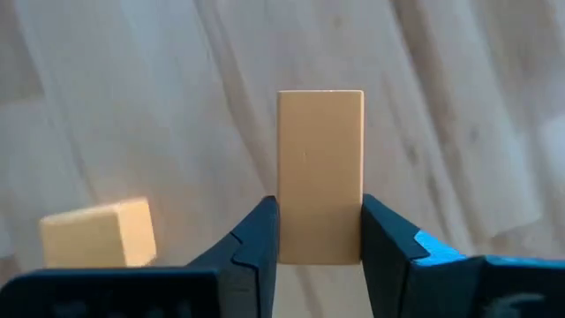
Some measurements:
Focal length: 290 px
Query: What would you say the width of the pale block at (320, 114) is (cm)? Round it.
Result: 3 centimeters
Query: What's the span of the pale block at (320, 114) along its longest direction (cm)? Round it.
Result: 6 centimeters
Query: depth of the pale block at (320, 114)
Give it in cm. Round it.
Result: 10 centimeters
